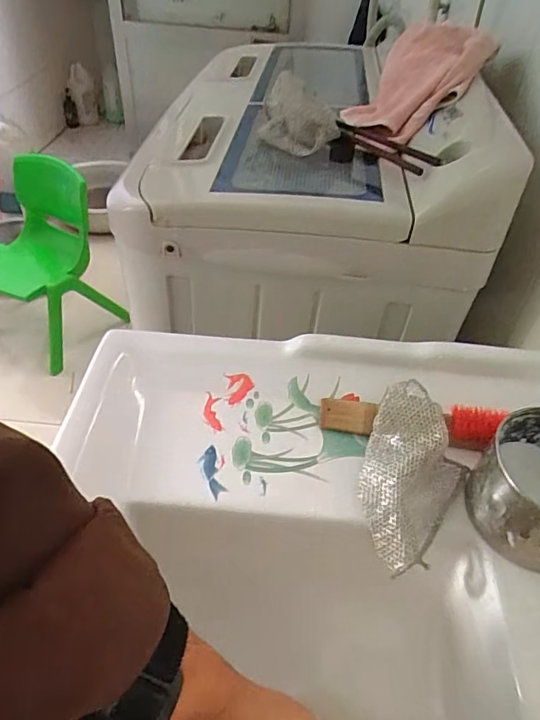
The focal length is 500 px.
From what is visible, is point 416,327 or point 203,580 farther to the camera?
point 416,327

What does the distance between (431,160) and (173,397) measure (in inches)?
14.33

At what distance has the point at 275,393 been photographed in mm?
477

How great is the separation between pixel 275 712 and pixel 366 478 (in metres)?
0.173

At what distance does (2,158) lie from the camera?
2311 millimetres

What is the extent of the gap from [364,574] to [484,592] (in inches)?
3.46

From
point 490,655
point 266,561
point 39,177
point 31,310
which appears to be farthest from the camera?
point 31,310

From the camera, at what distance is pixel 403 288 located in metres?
0.555

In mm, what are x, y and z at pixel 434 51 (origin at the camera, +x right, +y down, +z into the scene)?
(211, -394, 647)

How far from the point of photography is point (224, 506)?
15.56 inches

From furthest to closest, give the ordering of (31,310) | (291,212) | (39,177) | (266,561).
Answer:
(31,310) > (39,177) > (291,212) > (266,561)

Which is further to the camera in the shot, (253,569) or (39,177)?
(39,177)

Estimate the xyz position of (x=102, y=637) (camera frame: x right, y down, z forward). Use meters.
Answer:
(-0.076, 0.126, 0.224)

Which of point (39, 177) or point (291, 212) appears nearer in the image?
point (291, 212)

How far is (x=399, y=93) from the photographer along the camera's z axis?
2.240 ft

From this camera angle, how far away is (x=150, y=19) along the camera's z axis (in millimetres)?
2259

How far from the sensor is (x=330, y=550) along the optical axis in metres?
0.397

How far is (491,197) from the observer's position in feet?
1.575

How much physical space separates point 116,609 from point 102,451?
0.211 metres

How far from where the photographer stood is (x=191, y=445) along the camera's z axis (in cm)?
43.2

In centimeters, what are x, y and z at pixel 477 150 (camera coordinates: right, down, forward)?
(21.0, -21.3, 51.2)

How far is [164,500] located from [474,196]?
1.303 feet

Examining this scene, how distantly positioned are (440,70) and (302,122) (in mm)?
196
